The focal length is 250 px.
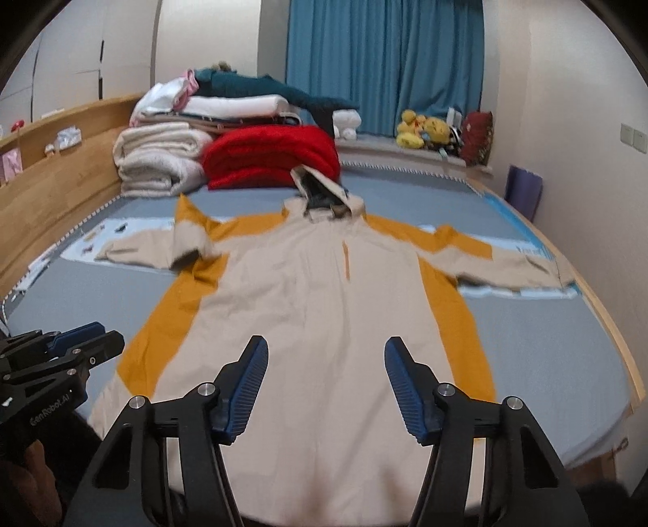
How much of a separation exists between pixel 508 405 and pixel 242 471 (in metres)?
0.287

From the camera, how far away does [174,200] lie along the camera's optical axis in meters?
0.890

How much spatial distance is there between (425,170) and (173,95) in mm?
1409

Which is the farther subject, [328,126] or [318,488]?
[328,126]

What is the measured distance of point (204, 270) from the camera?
1.642 feet

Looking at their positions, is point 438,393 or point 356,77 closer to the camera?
point 438,393

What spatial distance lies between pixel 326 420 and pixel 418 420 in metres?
0.242

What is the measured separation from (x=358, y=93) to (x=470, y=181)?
3.722ft

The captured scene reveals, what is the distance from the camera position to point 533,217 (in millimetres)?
1044

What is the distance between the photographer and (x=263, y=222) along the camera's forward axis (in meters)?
0.691

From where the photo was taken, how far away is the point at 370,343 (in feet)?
1.215

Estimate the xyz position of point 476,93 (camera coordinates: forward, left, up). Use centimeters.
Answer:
(136.9, -124.9, 149.7)

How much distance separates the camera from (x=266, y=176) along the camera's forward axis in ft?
3.042

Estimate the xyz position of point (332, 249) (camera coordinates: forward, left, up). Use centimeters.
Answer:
(58.8, -1.7, 5.9)

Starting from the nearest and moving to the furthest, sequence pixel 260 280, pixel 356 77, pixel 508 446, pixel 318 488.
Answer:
pixel 508 446, pixel 318 488, pixel 260 280, pixel 356 77

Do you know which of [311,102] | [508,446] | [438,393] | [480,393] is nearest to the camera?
[508,446]

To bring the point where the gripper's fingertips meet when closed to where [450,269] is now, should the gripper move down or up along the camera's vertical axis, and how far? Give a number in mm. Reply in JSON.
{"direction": "up", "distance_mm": 49}

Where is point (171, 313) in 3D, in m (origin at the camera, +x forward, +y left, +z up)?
(0.395, 0.283, -0.071)

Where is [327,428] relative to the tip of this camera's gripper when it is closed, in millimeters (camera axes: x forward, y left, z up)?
(133, -2, -149)

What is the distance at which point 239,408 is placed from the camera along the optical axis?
7.0cm

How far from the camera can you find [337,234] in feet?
2.107

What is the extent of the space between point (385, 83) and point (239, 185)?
1.518 m

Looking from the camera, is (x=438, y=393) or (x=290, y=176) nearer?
(x=438, y=393)

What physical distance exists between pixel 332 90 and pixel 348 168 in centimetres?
93.4

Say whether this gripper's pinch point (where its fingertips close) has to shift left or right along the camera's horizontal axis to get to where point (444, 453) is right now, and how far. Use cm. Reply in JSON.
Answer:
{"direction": "right", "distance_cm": 3.1}

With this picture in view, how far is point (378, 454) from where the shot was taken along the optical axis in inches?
9.46

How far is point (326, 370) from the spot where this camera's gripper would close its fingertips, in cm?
21.9
